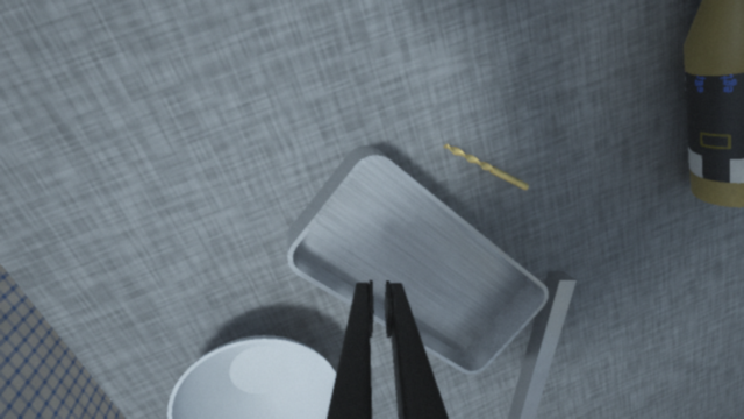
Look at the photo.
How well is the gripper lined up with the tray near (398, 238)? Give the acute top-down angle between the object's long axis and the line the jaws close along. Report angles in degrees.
38
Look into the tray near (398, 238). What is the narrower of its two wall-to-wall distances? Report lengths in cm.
6.4
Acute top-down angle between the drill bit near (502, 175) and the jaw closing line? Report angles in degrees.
25
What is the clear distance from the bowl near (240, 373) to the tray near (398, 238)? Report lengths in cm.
2.7
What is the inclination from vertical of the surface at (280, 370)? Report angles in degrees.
90
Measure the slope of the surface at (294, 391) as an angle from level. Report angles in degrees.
42
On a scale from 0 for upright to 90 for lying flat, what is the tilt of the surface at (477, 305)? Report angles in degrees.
90
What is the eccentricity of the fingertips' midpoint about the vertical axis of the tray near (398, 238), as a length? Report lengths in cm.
4.3
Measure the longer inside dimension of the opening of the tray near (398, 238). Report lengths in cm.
13.5
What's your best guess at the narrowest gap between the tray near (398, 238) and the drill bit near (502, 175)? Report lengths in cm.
2.1
